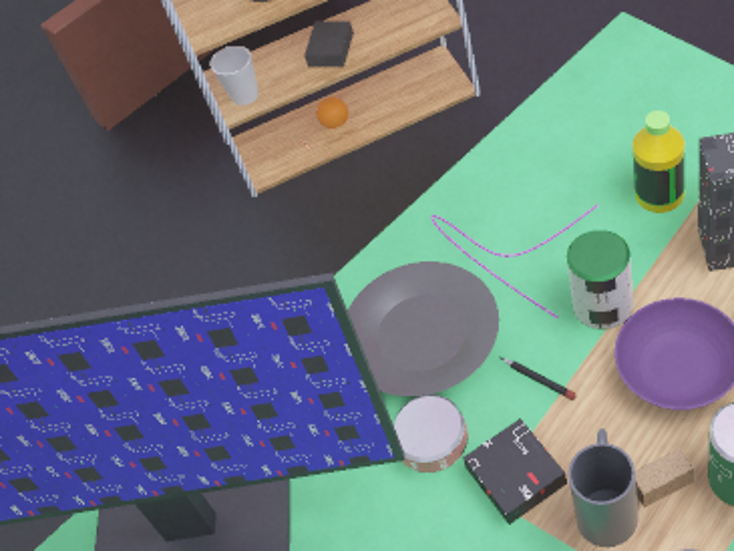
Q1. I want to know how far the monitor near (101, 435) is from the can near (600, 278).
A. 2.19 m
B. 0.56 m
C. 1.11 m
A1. B. 0.56 m

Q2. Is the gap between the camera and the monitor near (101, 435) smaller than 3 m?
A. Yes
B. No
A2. A. Yes

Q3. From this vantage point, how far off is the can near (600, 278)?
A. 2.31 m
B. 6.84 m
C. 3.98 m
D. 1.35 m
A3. D. 1.35 m

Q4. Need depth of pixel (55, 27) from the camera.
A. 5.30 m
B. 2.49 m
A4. B. 2.49 m

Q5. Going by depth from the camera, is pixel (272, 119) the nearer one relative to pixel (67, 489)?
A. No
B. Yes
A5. A. No

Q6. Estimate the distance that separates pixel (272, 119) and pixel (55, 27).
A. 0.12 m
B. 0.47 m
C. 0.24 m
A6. B. 0.47 m

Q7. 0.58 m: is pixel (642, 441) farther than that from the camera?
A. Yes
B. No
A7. A. Yes

